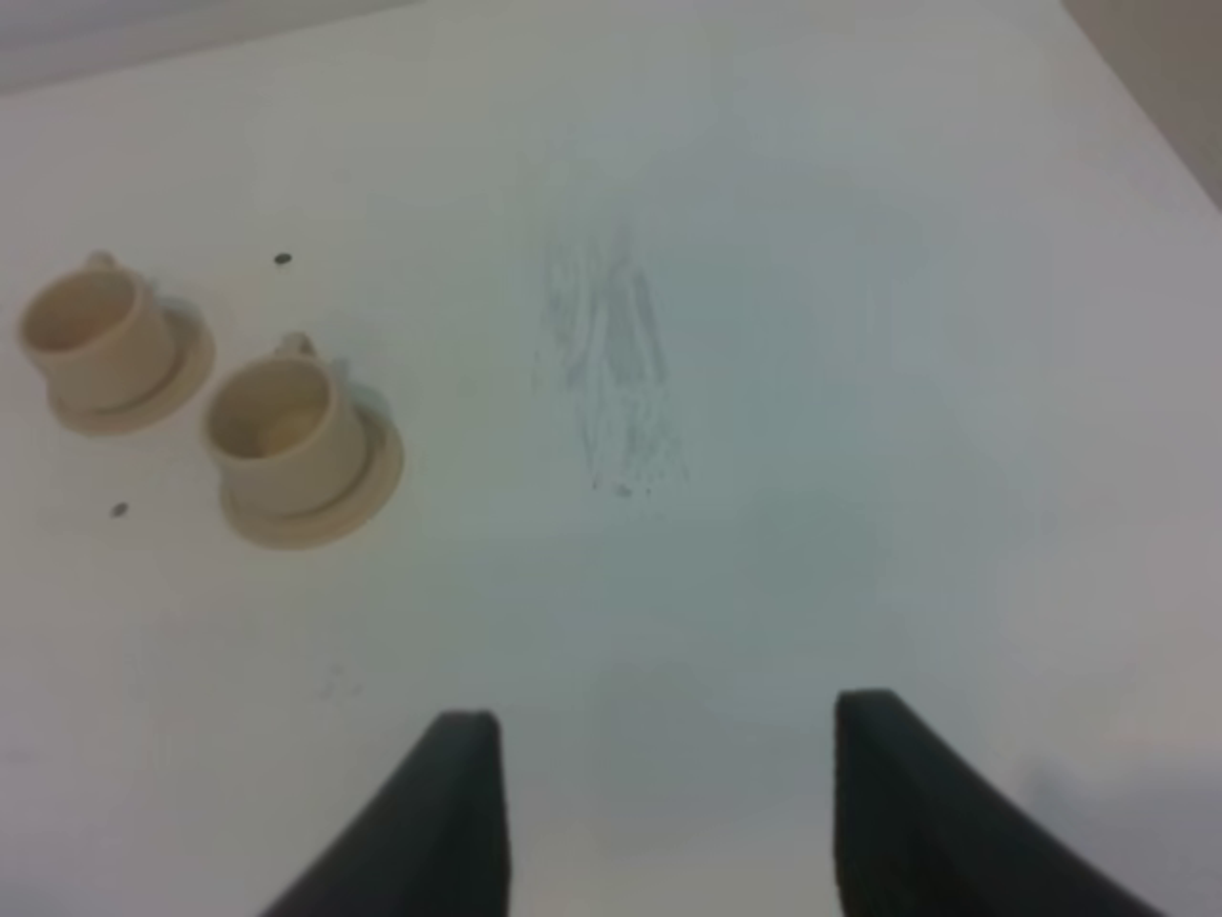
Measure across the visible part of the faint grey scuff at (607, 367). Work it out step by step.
Actual size ≈ 5.1 cm
Endpoints: (554, 378), (666, 355)
Apparent size = √((666 − 554)² + (378 − 355)²) = 114 px
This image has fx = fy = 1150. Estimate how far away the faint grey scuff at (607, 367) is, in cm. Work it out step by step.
Depth = focal length × actual size ÷ apparent size = 1150 × 5.1 ÷ 114 = 51.4 cm
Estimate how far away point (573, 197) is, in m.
0.589
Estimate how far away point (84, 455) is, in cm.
52.1
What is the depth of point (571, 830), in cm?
38.2
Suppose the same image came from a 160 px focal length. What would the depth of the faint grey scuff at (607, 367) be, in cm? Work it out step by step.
Depth = focal length × actual size ÷ apparent size = 160 × 5.1 ÷ 114 = 7.2 cm
